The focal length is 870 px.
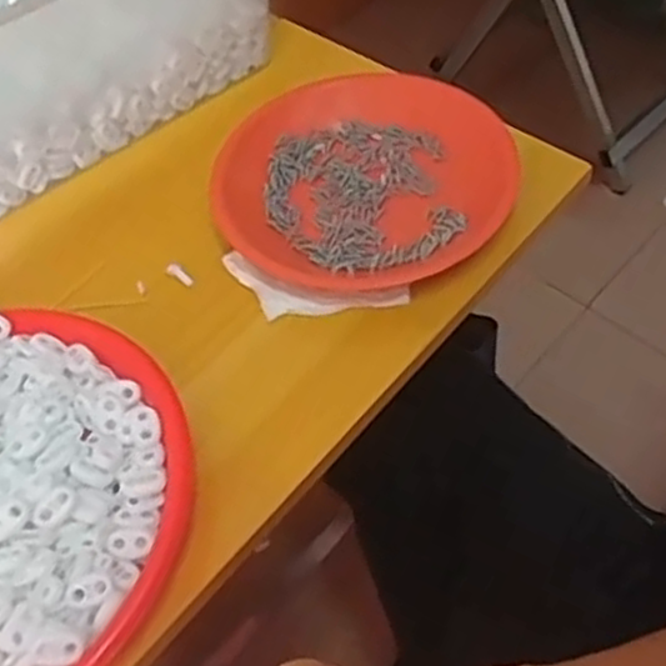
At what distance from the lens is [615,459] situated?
1034 millimetres

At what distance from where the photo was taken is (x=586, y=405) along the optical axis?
1024 mm

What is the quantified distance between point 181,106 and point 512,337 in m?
0.574

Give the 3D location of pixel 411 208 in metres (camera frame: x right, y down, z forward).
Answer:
(0.054, -0.083, 0.563)

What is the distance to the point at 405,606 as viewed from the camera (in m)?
0.565

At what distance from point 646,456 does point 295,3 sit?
99.1 centimetres

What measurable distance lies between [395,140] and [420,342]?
163mm

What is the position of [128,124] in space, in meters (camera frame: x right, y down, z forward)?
(-0.142, -0.150, 0.625)

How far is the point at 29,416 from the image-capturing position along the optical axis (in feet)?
1.576

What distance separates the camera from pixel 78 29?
622 mm

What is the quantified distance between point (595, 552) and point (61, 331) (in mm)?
344

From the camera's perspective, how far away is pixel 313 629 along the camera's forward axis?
3.048ft

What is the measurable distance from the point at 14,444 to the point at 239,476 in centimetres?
11.7

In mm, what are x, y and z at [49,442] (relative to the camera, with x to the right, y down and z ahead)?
(-143, 55, 474)

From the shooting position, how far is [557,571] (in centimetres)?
53.7

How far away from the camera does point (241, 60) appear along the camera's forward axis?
0.647 m

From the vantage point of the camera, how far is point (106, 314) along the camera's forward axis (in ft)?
1.829
